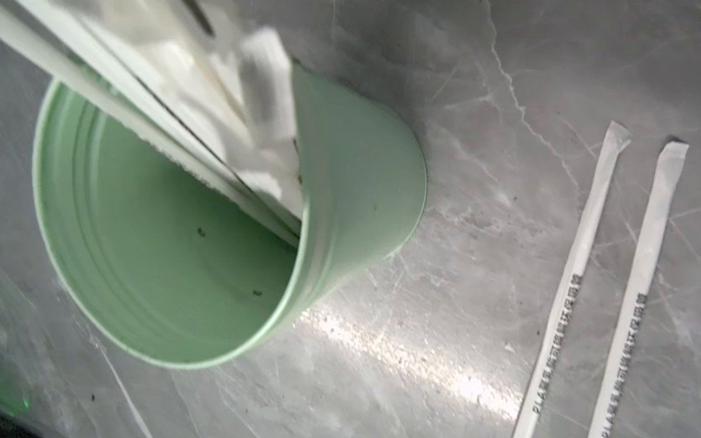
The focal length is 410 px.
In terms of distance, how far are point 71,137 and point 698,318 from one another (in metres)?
0.313

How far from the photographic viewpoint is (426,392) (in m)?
0.275

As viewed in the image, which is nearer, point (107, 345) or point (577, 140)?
point (577, 140)

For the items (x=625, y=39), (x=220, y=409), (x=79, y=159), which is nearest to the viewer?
(x=79, y=159)

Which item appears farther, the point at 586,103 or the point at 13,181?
the point at 13,181

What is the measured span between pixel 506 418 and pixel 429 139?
0.180 metres

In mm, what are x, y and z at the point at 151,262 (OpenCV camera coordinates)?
(-79, 17, 179)

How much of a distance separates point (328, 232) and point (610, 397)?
215 mm

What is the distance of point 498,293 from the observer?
0.820 feet

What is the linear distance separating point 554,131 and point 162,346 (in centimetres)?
22.0

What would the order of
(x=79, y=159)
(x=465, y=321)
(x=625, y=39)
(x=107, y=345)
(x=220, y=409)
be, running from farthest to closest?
(x=107, y=345) > (x=220, y=409) > (x=465, y=321) > (x=625, y=39) > (x=79, y=159)

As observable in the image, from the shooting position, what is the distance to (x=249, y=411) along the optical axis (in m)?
0.330

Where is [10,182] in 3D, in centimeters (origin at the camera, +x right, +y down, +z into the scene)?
(-28.1, -2.7, 39.2)

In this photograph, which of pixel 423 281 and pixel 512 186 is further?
pixel 423 281

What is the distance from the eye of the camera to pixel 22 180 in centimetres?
38.7

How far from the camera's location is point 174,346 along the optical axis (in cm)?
15.2

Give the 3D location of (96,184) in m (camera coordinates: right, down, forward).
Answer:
(-0.092, -0.011, 0.168)

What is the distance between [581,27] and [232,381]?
1.095 feet

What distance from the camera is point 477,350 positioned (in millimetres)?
259

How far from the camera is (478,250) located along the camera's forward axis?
0.252m

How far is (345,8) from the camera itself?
26.9 cm

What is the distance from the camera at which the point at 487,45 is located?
23.9 cm

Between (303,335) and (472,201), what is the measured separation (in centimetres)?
15.3
